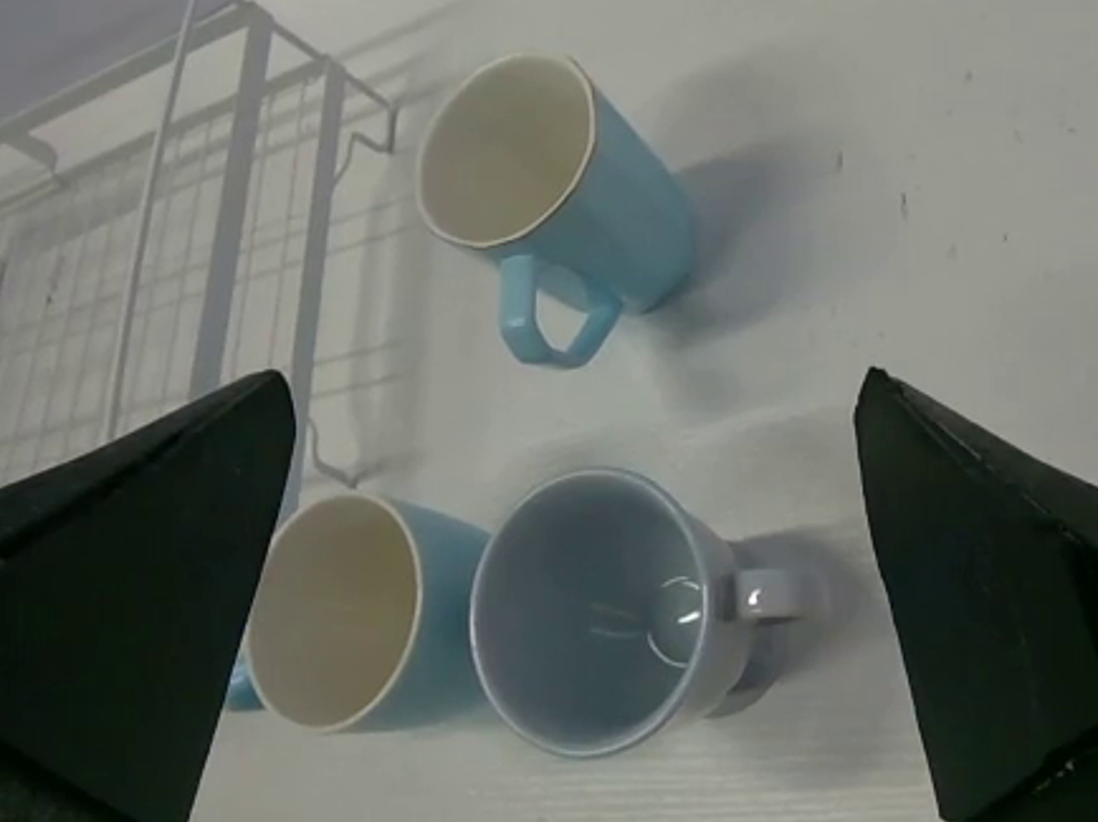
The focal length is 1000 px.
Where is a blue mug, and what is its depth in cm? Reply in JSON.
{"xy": [357, 633], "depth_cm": 38.5}
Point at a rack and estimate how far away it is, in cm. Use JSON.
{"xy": [82, 287], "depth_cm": 69.0}
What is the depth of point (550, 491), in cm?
33.0
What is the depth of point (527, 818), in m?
0.388
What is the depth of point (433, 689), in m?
0.334
